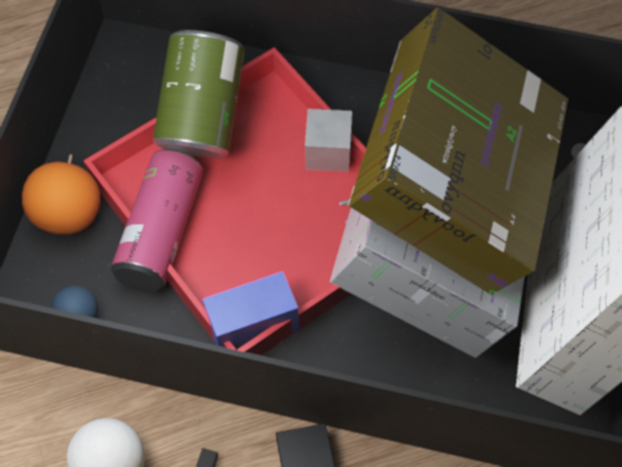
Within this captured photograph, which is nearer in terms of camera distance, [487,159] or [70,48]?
[487,159]

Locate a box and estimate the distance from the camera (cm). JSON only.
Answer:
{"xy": [463, 154], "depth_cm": 98.7}

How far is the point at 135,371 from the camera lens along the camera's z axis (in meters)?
1.074

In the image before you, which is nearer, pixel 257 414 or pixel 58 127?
pixel 257 414

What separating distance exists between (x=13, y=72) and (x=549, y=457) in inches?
26.92

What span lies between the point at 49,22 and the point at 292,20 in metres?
0.246

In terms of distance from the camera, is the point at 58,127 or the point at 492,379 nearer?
the point at 492,379

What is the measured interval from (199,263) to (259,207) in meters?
0.083

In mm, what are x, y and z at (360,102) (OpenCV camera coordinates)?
(51, -137, 1245)

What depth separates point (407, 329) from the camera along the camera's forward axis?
3.676 ft

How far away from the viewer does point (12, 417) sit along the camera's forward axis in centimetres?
108.3

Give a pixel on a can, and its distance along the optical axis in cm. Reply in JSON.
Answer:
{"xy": [156, 220], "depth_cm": 111.5}

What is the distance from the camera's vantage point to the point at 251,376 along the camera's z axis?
1014 millimetres

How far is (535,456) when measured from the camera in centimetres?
101.7

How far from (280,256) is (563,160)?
30.7 cm

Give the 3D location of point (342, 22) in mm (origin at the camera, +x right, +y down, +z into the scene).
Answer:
(32, -213, 1208)

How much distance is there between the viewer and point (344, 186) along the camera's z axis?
1.192 metres

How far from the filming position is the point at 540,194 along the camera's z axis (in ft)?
3.339

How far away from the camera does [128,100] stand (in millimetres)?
1247
